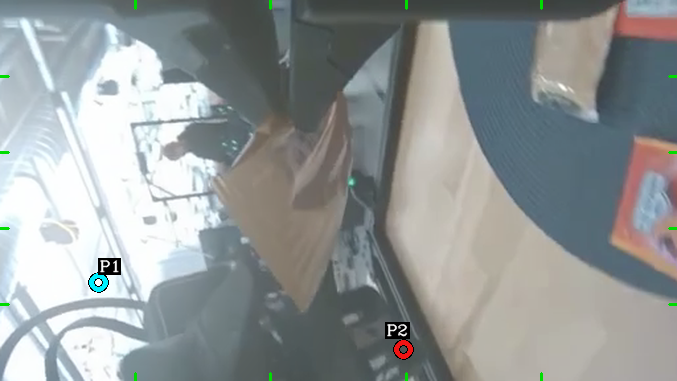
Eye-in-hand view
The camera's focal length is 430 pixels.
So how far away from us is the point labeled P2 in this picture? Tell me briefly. That's 8.9 inches.
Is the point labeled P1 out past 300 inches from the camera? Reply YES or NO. NO.
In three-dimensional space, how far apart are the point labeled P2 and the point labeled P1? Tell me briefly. Looks like 157.9 inches.
